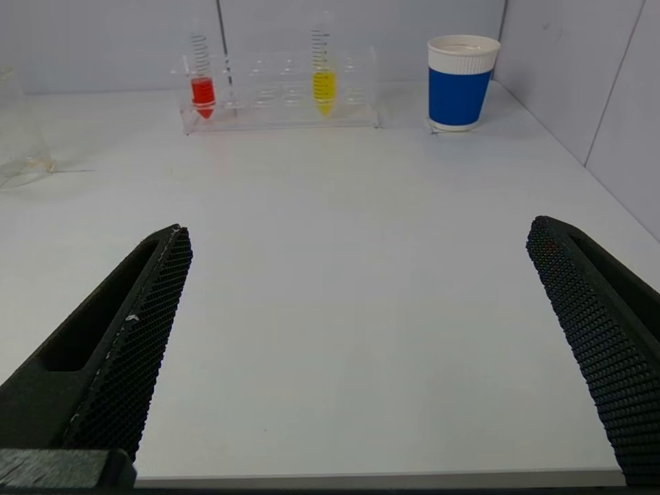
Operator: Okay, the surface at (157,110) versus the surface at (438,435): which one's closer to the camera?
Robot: the surface at (438,435)
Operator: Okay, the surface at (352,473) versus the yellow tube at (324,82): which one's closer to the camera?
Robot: the surface at (352,473)
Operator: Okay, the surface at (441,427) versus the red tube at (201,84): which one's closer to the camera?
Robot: the surface at (441,427)
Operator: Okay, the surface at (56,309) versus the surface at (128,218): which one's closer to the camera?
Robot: the surface at (56,309)
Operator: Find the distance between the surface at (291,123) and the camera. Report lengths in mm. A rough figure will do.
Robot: 556 millimeters
